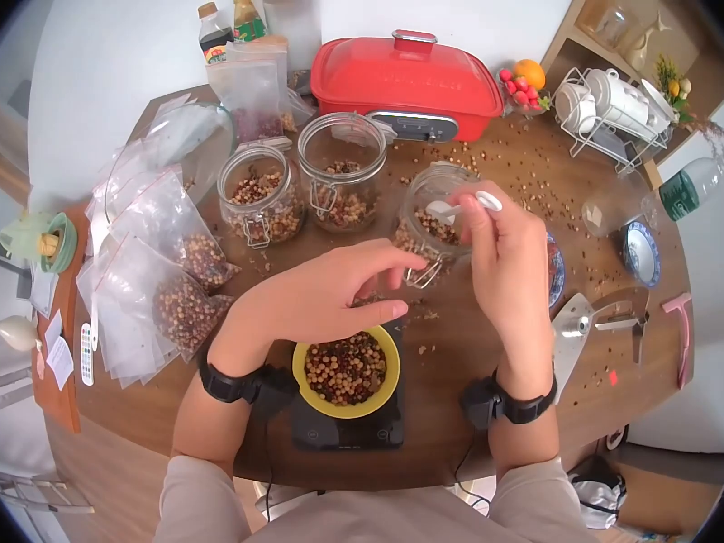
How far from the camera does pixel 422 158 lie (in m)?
0.443

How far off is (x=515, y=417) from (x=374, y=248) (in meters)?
0.214

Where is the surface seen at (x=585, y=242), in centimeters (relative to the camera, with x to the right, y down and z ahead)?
(43.5, -5.6, 40.8)

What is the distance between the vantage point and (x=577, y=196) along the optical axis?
0.435 metres

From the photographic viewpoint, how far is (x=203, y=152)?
0.428 meters

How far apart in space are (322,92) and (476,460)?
603 mm

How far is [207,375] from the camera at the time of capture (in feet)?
0.680

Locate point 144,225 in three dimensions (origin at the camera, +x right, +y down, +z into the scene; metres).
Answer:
(-0.273, -0.058, 0.266)

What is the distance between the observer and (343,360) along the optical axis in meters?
0.314

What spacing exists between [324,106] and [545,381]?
0.469 m

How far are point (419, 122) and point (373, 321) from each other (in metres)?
0.327

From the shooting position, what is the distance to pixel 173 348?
0.338 metres

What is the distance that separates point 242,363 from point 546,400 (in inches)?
11.02

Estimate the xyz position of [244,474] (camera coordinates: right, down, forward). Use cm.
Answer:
(-15.5, 26.8, 27.0)

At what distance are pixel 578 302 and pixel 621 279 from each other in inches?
7.10

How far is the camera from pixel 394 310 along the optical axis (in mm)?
232

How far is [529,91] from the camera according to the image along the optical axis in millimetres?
392

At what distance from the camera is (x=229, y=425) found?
0.224 metres
